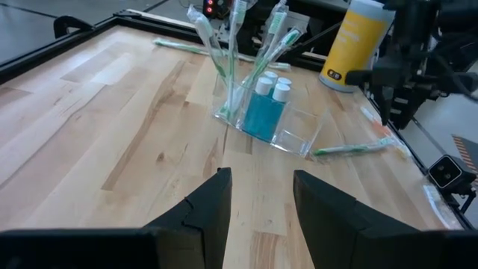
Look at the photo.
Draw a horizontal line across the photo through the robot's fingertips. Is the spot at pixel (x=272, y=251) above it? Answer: no
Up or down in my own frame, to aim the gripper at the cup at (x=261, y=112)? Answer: down
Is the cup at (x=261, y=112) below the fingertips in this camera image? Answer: no
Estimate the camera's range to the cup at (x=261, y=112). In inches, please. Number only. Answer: 13.6
